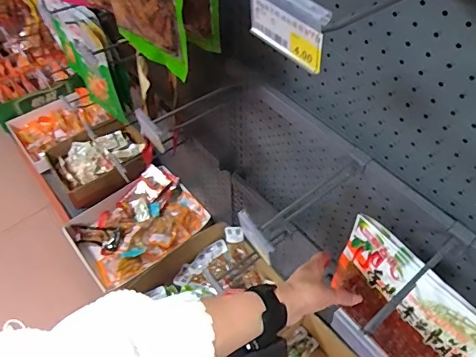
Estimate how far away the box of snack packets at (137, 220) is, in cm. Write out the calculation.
Endpoints: (84, 262), (188, 190)
Physical size ≈ 37.8 cm
Size in the image = √((188 − 84)² + (262 − 190)²) = 126 px
Focal length ≈ 430 px
Distance = focal length × physical size ÷ size in the image = 430 × 37.8 ÷ 126 = 129.0 cm
